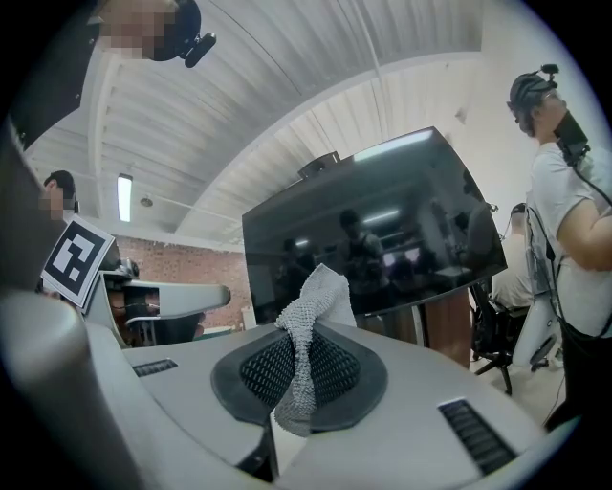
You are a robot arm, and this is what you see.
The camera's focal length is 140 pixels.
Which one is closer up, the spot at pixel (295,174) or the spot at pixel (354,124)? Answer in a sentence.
When the spot at pixel (295,174) and the spot at pixel (354,124) are compared by distance to the camera, the closer is the spot at pixel (354,124).
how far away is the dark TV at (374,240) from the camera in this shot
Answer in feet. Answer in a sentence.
Along the camera's viewing axis, the dark TV at (374,240) is 1.9 ft out.
